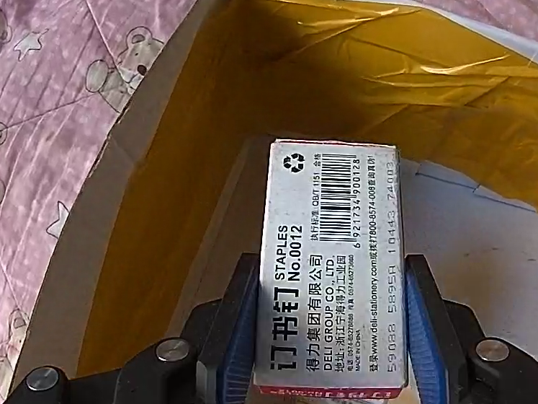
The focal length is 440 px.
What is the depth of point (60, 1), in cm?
27.8
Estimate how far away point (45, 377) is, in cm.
6.4
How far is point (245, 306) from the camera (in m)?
0.096
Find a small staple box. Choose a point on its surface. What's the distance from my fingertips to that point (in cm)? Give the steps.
Where the fingertips would meet: at (330, 267), depth ≈ 13.1 cm
Small staple box: at (329, 325), depth ≈ 10.3 cm
Forward = object depth - fingertip depth = 10.3 - 13.1 = -2.8 cm
Right of the fingertips ≈ 0.0 cm
Down from the fingertips ≈ 0.8 cm
Total distance = √(forward² + right² + down²) = √((-2.8)² + 0.0² + 0.8²) = 2.9 cm
